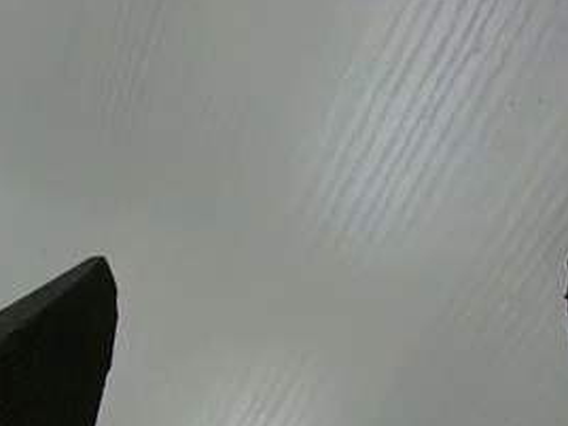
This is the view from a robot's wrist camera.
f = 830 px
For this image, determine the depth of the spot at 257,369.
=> The depth is 29.0 cm.
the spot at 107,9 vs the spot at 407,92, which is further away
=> The spot at 107,9 sits farther back.
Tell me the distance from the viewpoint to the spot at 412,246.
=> Close to 24.4 cm.
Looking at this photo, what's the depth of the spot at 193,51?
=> Its depth is about 27.7 cm.
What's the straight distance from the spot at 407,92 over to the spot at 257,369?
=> My estimate is 11.4 cm.
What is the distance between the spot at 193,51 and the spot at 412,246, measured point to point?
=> approx 9.9 cm
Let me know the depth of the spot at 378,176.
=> Roughly 24.6 cm.
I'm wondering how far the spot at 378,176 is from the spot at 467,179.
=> Just about 2.9 cm.
